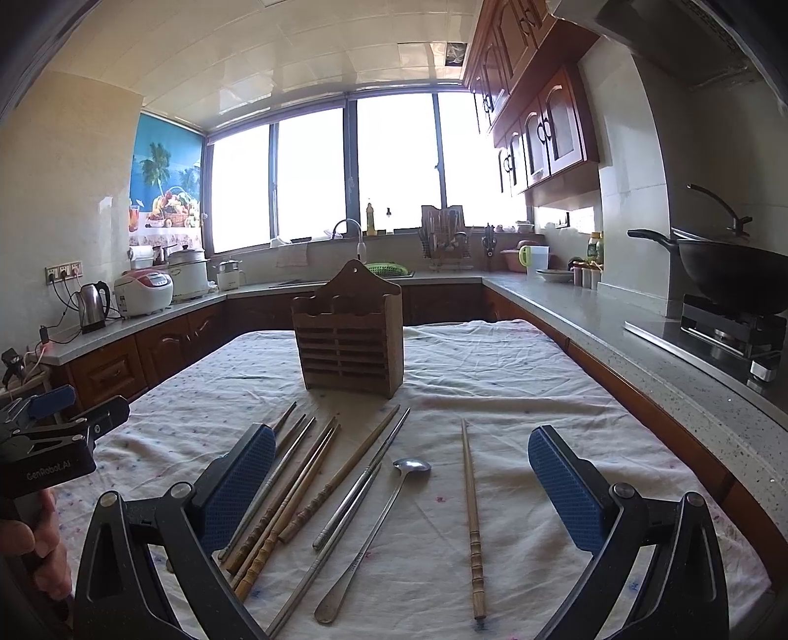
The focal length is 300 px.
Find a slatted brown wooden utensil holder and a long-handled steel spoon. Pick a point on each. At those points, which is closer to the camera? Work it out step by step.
Slatted brown wooden utensil holder: at (349, 338), depth ≈ 39.7 cm
Long-handled steel spoon: at (378, 518), depth ≈ 20.4 cm
Compare the depths: 20.4 < 39.7
Answer: long-handled steel spoon
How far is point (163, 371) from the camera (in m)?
1.033
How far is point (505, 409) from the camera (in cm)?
34.9
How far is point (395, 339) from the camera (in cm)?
40.7
